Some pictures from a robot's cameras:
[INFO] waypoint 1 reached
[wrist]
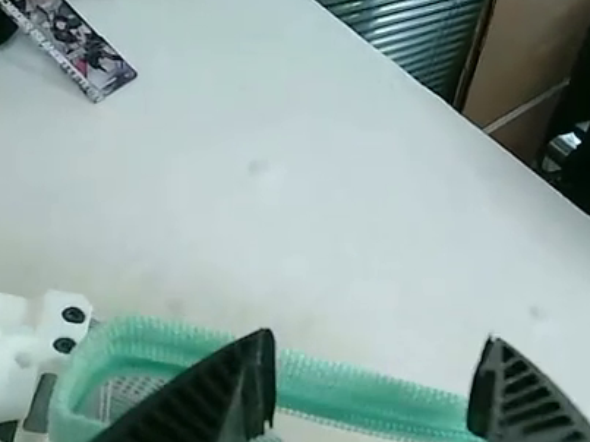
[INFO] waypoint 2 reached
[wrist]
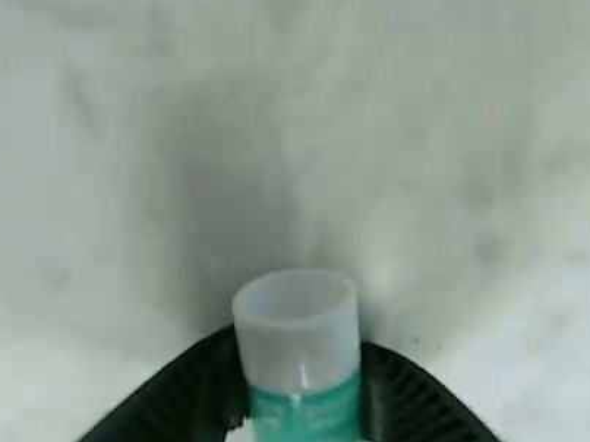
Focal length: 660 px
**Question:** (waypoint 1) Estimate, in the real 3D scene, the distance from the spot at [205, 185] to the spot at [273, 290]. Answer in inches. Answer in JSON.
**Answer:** {"estimate_in": 4.0}

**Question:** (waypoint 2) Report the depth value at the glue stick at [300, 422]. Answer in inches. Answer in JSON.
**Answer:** {"estimate_in": 4.5}

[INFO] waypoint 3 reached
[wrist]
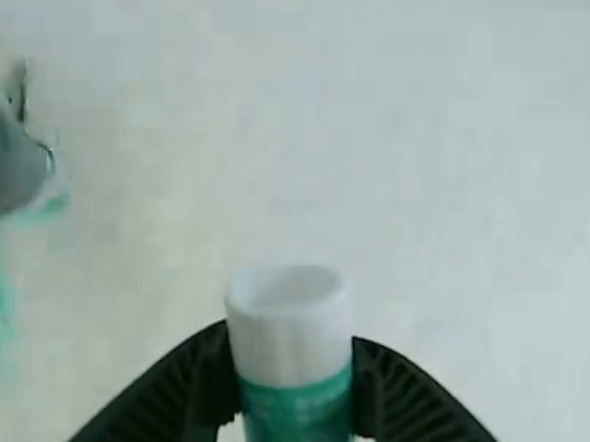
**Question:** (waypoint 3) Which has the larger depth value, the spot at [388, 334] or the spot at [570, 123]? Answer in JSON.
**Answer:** {"estimate": "spot at [570, 123]"}

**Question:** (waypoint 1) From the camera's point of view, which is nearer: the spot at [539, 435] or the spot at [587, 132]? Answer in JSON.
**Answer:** {"estimate": "spot at [539, 435]"}

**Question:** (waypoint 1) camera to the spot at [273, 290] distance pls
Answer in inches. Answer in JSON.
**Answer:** {"estimate_in": 16.3}

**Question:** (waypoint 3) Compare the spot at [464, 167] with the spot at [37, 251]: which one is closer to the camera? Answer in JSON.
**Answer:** {"estimate": "spot at [37, 251]"}

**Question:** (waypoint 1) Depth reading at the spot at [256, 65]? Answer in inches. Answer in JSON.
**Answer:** {"estimate_in": 22.8}

